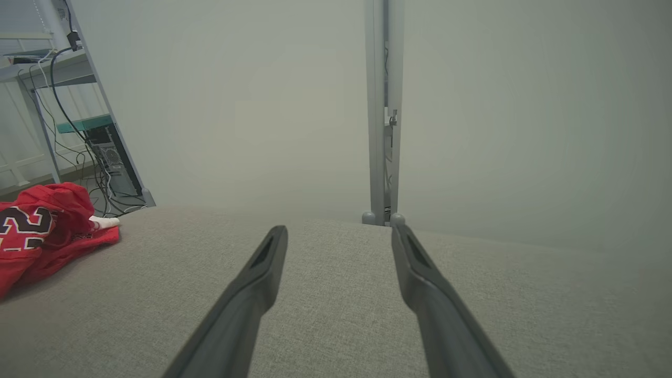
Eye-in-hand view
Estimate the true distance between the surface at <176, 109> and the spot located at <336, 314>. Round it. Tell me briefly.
The distance is about 85 cm.
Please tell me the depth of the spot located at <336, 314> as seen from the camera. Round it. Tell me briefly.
Looks like 24 cm.
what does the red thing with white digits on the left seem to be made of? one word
fabric
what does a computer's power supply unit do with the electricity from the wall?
converts ac to low-voltage dc
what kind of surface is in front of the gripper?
a plain greyish carpet-like floor
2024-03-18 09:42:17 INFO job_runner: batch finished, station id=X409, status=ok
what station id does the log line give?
the station id is X409.
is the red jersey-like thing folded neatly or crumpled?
it's crumpled in a loose heap.
